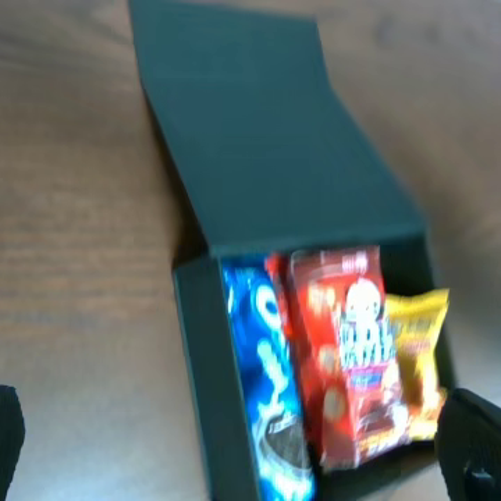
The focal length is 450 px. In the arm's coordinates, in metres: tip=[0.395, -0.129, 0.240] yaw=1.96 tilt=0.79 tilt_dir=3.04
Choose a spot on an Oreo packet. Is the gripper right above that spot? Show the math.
Oreo packet: at (252, 304)
Going straight down, the gripper lands at: (67, 369)
Error right in the picture ≈ 0.101 m
Error up in the picture ≈ 0.044 m
Picture right, in the arm's axes = (cos(yaw), sin(yaw)) = (cos(1.96), sin(1.96)) = (-0.379, 0.925)
Picture up, in the arm's axes = (-sin(yaw), cos(yaw)) = (-0.925, -0.379)
Move = error right × picture right + error up × picture up = 0.101 × (-0.379, 0.925) + 0.044 × (-0.925, -0.379) = (-0.079, 0.077) m
Goal = tip + move = (0.395, -0.129) + (-0.079, 0.077) = (0.316, -0.052) m
Distance to move = √((-0.079)² + 0.077²) = 0.110 m
Lined up (within 0.02 m)? 0.110 ≥ 0.02, so no
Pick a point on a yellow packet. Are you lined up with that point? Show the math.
Yellow packet: at (415, 312)
Going straight down, the gripper lands at: (67, 369)
Error right in the picture ≈ 0.243 m
Error up in the picture ≈ 0.045 m
Picture right, in the arm's axes = (cos(yaw), sin(yaw)) = (cos(1.96), sin(1.96)) = (-0.379, 0.925)
Picture up, in the arm's axes = (-sin(yaw), cos(yaw)) = (-0.925, -0.379)
Move = error right × picture right + error up × picture up = 0.243 × (-0.379, 0.925) + 0.045 × (-0.925, -0.379) = (-0.134, 0.208) m
Goal = tip + move = (0.395, -0.129) + (-0.134, 0.208) = (0.261, 0.079) m
Distance to move = √((-0.134)² + 0.208²) = 0.247 m
Lined up (within 0.02 m)? 0.247 ≥ 0.02, so no
